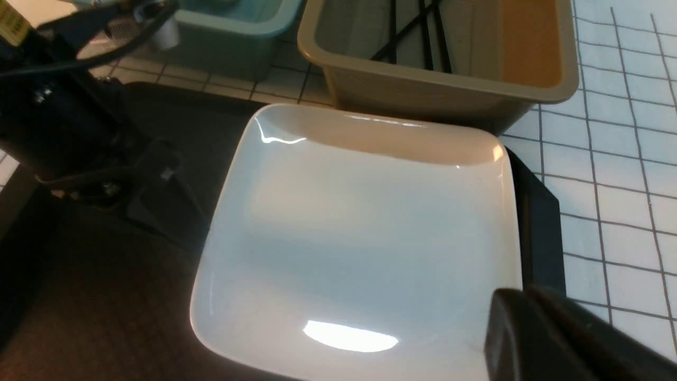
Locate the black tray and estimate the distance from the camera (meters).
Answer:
(106, 306), 0.349 meters

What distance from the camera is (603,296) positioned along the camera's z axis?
382mm

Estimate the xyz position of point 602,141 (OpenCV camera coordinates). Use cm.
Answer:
(24.8, -5.7, 46.9)

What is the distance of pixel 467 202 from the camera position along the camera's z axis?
415 millimetres

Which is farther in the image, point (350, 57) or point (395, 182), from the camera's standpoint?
point (395, 182)

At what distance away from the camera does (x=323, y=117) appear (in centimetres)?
43.1

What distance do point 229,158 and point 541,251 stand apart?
27.2cm

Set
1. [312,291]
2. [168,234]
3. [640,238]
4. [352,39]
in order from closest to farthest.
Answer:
[168,234]
[312,291]
[640,238]
[352,39]

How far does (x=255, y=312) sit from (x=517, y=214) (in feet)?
0.746

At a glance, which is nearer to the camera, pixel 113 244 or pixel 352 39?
pixel 113 244

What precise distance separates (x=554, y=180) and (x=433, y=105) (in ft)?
0.441

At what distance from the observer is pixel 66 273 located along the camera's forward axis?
1.183 feet

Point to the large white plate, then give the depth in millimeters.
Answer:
(359, 238), 391 millimeters

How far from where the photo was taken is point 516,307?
0.098 m

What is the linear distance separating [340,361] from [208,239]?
0.441ft

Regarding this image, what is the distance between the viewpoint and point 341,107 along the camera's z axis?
451mm

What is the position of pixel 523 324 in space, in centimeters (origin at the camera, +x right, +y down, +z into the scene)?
(3.3, 2.4, 9.2)

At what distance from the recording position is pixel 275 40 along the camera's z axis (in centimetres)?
44.9

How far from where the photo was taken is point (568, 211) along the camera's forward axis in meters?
0.424
